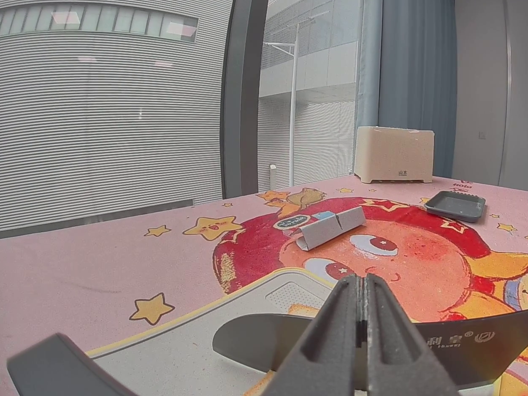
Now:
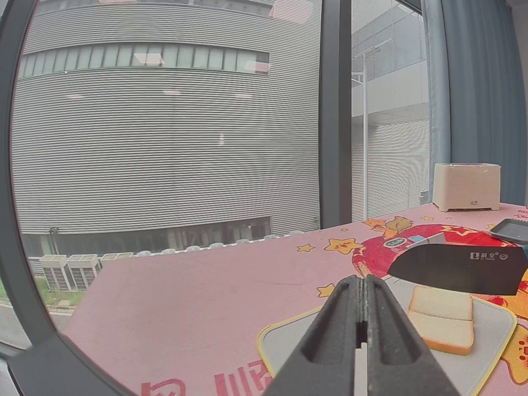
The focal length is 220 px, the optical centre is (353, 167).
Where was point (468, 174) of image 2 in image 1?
[396, 140]
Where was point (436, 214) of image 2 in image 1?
[356, 186]
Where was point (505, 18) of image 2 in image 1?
[447, 2]
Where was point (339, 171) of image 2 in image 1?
[241, 135]
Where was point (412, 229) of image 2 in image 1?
[321, 203]
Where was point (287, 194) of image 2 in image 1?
[180, 166]
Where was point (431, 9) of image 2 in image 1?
out of view
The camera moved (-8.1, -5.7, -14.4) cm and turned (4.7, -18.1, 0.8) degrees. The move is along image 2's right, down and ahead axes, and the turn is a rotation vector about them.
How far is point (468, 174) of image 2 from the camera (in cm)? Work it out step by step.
Match in image 1: (396, 140)
Lens distortion: too large to triangulate
Estimated depth: about 70.3 cm
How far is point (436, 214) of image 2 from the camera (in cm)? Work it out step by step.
Match in image 1: (356, 186)
Lens distortion: small
Without the rotation = (356, 186) rotated by (-4.7, 18.1, -0.8) degrees = (429, 206)
Shift in y = 206 - 214 = -8 px, too small to triangulate
Estimated depth: about 69.1 cm
